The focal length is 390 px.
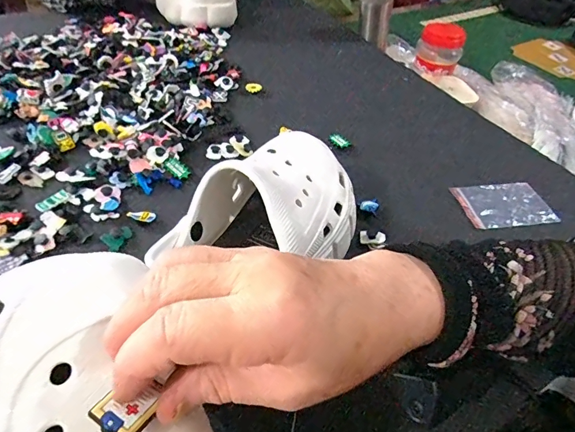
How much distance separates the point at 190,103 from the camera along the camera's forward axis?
552 mm

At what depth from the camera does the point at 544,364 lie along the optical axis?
0.846ft

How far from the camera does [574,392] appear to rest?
0.803 feet

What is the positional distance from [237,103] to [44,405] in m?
0.503

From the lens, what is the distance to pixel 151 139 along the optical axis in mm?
493

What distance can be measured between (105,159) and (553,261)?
44.7cm

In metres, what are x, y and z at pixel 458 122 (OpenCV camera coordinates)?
(0.284, -0.154, 0.633)

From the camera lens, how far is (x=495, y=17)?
1.244 meters

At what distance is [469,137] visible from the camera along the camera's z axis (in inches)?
24.71

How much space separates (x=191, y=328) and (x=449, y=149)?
631mm

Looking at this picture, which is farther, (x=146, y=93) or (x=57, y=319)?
(x=146, y=93)

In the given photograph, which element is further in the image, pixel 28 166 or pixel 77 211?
pixel 28 166

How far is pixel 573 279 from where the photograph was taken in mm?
250

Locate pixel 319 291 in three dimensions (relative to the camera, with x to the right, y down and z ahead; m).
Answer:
(0.013, 0.030, 0.154)

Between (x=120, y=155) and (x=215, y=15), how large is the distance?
44.5cm

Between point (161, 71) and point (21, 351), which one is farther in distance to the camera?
point (161, 71)

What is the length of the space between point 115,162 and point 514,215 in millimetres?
466

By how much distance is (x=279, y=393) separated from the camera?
0.524 feet

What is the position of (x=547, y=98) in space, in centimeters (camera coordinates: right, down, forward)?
(58.1, -26.3, 84.4)

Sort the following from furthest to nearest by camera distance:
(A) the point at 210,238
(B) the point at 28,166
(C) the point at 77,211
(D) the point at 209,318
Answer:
(B) the point at 28,166 → (C) the point at 77,211 → (A) the point at 210,238 → (D) the point at 209,318

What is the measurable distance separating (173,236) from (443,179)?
550 millimetres

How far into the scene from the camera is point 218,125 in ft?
1.819

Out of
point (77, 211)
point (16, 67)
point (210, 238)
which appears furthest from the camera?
point (16, 67)
